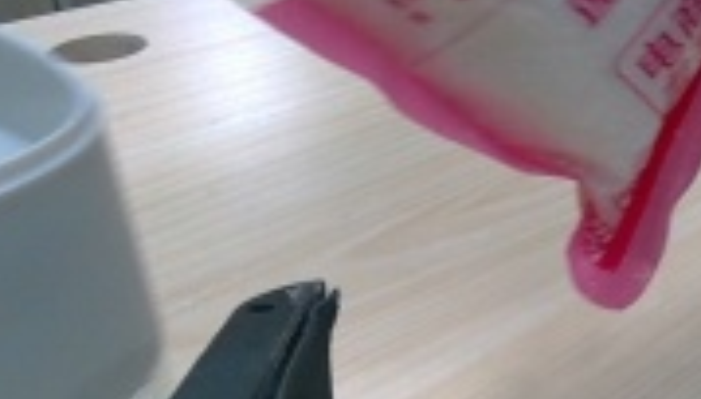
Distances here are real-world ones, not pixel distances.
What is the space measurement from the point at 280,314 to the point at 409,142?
0.259m

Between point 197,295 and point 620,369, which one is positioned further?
point 197,295

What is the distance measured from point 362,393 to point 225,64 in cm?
28.3

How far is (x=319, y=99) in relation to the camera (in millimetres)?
402

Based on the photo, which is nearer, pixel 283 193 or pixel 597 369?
pixel 597 369

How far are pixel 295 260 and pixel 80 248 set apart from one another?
6.80 inches

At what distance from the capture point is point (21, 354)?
0.319ft

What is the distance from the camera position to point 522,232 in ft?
0.891

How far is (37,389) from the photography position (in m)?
0.100

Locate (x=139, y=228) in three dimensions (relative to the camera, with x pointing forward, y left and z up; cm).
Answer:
(30.5, 7.1, -1.1)

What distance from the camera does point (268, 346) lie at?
0.279 feet

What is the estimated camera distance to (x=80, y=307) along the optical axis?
0.103 meters

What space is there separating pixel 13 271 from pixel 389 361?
0.139 meters

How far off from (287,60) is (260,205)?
16.3 cm

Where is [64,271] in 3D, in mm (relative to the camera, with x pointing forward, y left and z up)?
(100, 31, -8)

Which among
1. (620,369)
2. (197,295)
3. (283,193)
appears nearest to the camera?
(620,369)

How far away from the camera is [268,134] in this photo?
0.369 meters

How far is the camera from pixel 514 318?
0.230 meters

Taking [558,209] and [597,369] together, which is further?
[558,209]

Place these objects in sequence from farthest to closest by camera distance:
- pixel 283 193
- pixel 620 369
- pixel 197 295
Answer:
1. pixel 283 193
2. pixel 197 295
3. pixel 620 369

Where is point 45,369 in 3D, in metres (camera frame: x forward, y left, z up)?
(0.100, 0.034, -0.019)

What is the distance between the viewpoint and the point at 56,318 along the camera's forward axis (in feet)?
0.329

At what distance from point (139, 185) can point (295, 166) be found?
0.059 metres
